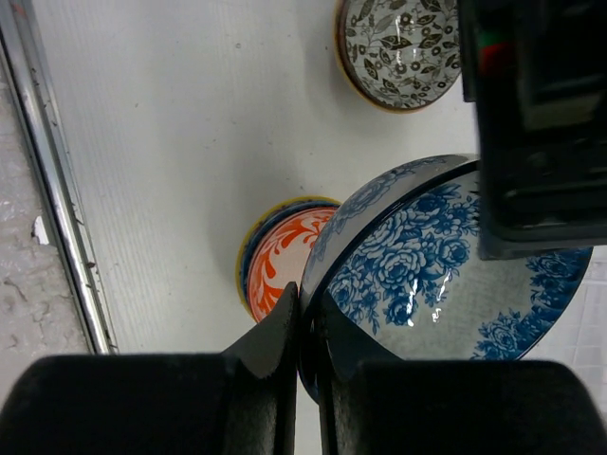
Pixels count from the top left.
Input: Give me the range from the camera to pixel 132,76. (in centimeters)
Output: 29.7 centimeters
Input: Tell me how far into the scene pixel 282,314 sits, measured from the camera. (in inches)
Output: 4.3 inches
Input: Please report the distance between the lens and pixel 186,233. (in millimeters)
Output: 329 millimeters
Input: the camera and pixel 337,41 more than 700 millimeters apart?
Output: no
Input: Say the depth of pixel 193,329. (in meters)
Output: 0.345 meters
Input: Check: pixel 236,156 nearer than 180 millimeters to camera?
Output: no
